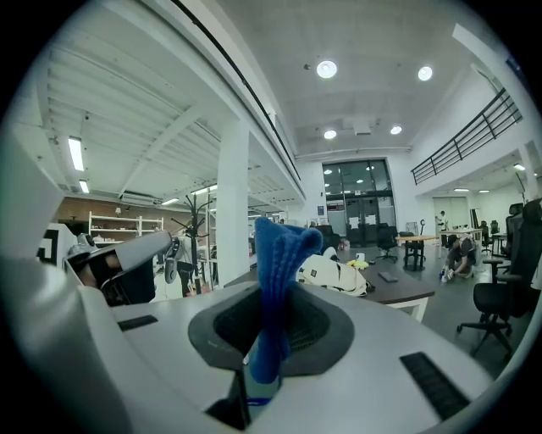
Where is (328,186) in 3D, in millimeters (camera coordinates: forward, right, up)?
(6149, 2750, 1559)

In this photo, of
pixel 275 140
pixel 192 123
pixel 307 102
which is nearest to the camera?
pixel 192 123

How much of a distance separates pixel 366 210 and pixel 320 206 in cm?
227.7

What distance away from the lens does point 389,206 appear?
4.92m

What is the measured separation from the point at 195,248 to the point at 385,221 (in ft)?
23.65

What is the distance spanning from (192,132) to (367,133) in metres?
5.71

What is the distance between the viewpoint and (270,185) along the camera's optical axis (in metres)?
4.32

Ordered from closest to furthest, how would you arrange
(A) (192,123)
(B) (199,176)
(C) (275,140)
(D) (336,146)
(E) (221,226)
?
(E) (221,226), (A) (192,123), (C) (275,140), (B) (199,176), (D) (336,146)

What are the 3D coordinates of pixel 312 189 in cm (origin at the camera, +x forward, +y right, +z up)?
(618.8, 189.5, 140.4)

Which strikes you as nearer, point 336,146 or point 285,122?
point 285,122

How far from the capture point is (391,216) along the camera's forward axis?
4.86 meters

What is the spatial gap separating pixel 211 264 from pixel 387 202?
732.9 centimetres

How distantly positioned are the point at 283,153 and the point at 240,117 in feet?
4.72

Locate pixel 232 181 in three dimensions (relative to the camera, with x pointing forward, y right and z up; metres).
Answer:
(1.160, -0.398, 0.339)

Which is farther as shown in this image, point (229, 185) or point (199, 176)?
point (199, 176)

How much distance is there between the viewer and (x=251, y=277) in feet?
2.93

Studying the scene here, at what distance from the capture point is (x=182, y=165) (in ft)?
7.99

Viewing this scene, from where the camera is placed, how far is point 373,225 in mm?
5180

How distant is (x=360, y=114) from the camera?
388.2 centimetres

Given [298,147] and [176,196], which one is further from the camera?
[298,147]

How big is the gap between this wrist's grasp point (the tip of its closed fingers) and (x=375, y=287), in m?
0.79

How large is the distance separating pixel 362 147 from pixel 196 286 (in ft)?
25.19

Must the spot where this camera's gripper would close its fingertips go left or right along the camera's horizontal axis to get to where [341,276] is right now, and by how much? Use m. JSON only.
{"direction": "right", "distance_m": 0.379}

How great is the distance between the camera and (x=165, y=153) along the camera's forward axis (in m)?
1.90

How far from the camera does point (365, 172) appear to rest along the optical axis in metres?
5.47

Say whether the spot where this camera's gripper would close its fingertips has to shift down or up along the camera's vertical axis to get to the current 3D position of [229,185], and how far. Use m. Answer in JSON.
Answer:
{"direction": "up", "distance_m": 0.364}

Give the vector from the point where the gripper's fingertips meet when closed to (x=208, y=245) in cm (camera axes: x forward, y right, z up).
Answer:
(145.6, -86.0, -31.7)
